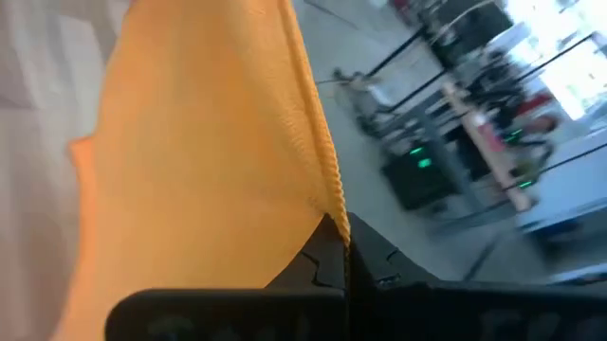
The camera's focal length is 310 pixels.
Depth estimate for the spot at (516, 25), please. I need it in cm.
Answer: 273 cm
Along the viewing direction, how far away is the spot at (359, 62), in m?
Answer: 3.56 m
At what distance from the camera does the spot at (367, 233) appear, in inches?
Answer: 3 in
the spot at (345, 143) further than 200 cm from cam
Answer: Yes
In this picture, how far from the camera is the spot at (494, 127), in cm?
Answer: 304 cm
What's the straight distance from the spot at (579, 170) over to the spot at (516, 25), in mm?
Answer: 1495 mm
